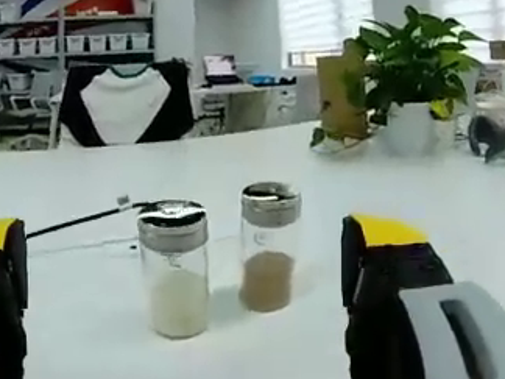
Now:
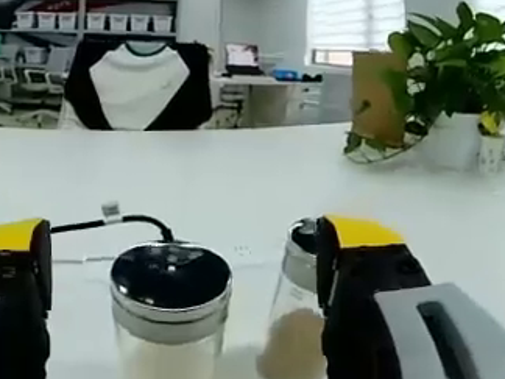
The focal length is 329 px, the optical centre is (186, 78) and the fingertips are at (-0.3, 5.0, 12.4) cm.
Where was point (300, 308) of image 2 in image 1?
[263, 251]
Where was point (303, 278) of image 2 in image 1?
[254, 217]
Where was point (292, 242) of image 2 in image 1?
[244, 195]
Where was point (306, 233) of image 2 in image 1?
[258, 190]
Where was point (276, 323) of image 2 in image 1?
[247, 263]
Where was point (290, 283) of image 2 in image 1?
[251, 226]
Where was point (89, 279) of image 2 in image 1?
[111, 255]
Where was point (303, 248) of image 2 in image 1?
[252, 196]
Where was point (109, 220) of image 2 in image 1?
[123, 207]
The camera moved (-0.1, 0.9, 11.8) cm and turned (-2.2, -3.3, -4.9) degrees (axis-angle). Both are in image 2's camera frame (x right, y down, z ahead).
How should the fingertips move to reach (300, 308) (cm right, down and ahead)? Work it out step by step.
Match in image 1: (263, 251)
Lens distortion: too large to triangulate
Estimated depth ≈ 13.6 cm
Right of the camera ≈ 6.0 cm
Down from the camera ≈ 12.2 cm
Offset = (right, down, depth) - fingertips = (6.0, 12.2, 13.6) - (-0.3, 5.0, 12.4) = (6.3, 7.2, 1.2) cm
Is that point where the fingertips would close? no
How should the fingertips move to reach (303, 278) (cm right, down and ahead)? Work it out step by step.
Match in image 1: (254, 217)
Lens distortion: too large to triangulate
Estimated depth ≈ 13.6 cm
Right of the camera ≈ 5.9 cm
Down from the camera ≈ 10.1 cm
Offset = (right, down, depth) - fingertips = (5.9, 10.1, 13.6) - (-0.3, 5.0, 12.4) = (6.2, 5.1, 1.2) cm
Is that point where the fingertips would close? no
